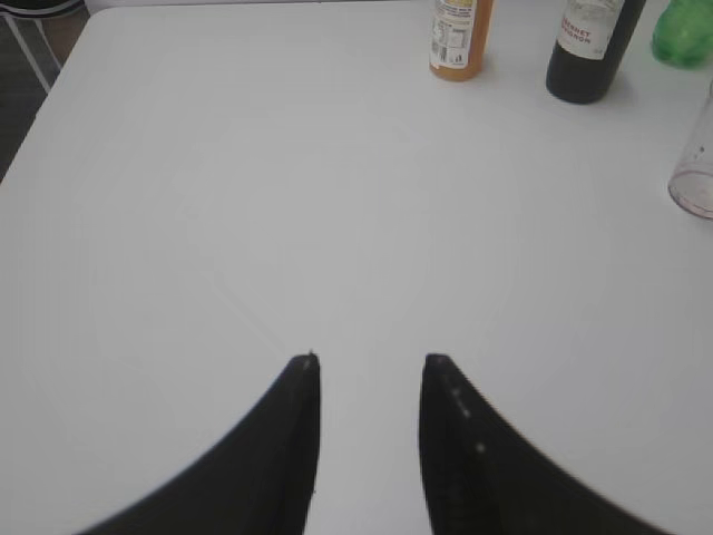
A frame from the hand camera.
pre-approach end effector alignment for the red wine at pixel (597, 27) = Right: 19 cm and up: 9 cm.
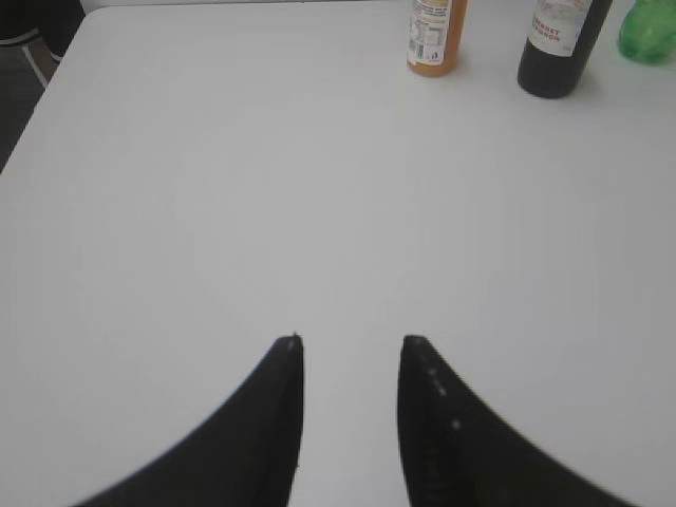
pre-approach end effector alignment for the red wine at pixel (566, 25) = Right: 19 cm and up: 9 cm.
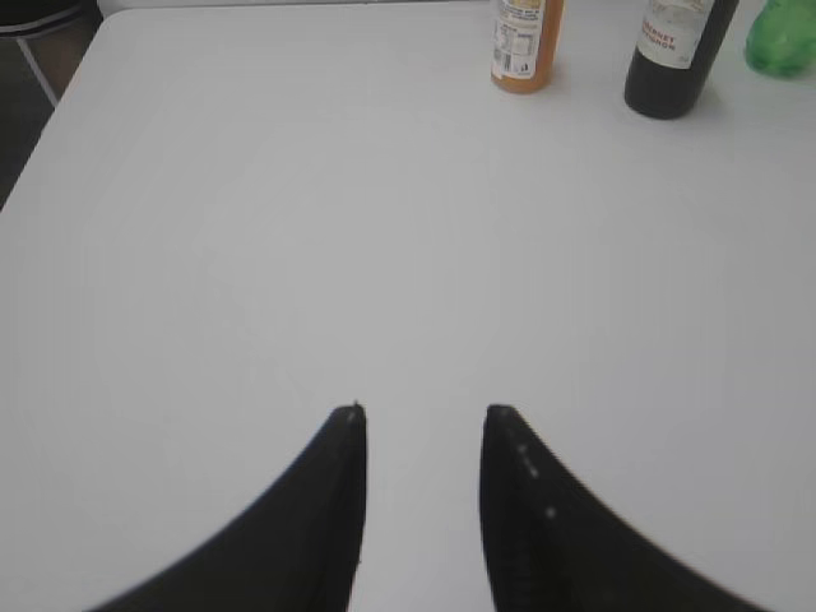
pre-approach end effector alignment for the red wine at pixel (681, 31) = Right: 19 cm and up: 9 cm.
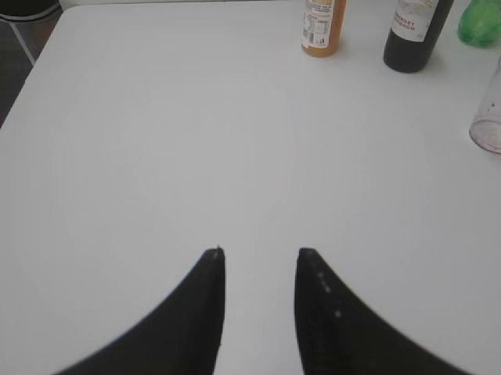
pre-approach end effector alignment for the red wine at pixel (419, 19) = Right: 19 cm and up: 9 cm.
